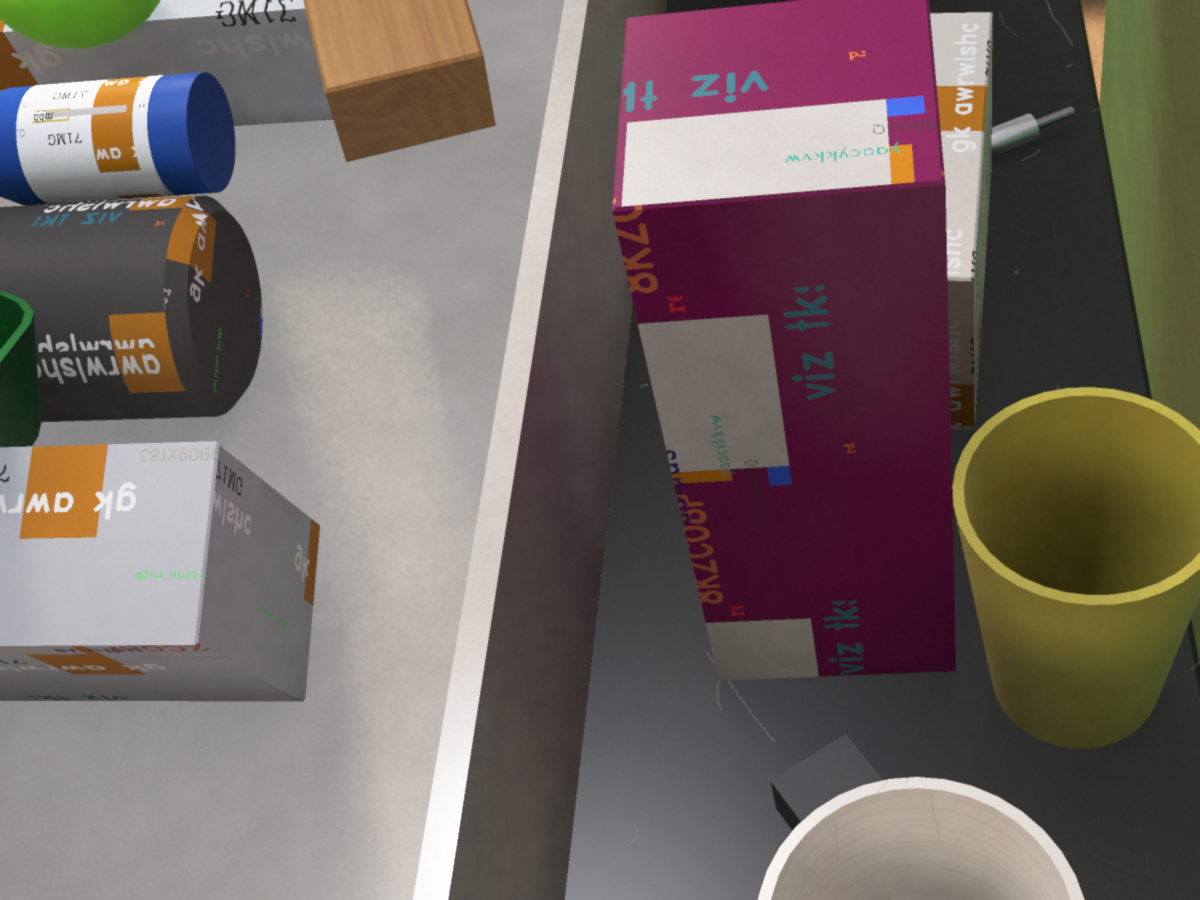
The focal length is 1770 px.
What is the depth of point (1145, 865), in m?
0.517
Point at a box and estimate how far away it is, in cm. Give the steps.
Location: (798, 324)
Edges: (642, 344), (948, 333)
Apparent size = √((948 - 642)² + (344 - 333)²) = 306 px
Actual size ≈ 7.6 cm
Distance from the camera = focal length · actual size / apparent size = 1770 · 7.6 / 306 = 44.0 cm
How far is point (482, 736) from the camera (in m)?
0.451
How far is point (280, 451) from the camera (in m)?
0.668
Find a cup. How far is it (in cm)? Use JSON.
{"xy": [1085, 532], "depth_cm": 54.2}
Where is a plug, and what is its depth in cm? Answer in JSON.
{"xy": [1024, 130], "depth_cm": 69.7}
